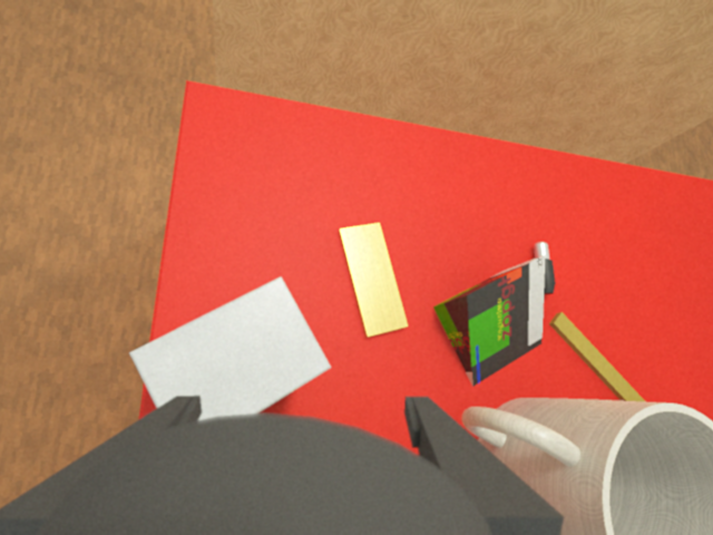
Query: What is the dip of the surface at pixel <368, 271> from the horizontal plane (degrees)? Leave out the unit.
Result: 0
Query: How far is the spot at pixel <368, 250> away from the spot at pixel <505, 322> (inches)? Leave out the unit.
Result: 4
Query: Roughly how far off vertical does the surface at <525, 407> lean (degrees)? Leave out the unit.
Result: 2
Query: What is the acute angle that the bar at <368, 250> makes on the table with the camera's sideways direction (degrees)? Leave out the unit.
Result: 75
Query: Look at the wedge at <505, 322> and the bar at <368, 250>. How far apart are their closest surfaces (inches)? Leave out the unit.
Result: 1
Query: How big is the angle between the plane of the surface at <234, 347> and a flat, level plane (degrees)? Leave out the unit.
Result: 0
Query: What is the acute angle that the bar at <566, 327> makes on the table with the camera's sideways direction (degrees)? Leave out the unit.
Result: 44
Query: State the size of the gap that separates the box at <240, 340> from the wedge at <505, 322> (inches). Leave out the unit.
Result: 4
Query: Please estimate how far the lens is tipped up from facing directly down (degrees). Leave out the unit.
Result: 22
